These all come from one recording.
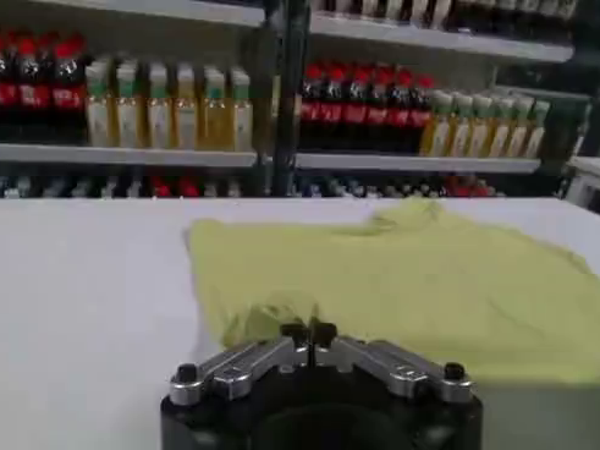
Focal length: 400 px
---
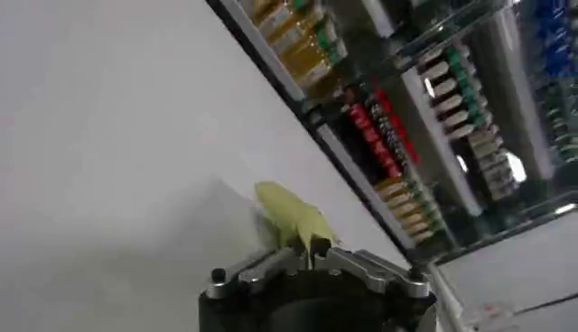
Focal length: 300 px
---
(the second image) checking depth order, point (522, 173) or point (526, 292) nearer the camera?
point (522, 173)
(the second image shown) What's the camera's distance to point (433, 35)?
approx. 870 mm
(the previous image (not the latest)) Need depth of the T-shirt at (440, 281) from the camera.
approx. 487 mm
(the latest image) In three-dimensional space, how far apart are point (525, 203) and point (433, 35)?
approx. 989 mm
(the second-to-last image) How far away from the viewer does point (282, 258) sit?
approx. 486 mm
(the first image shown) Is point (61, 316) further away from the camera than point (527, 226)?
no
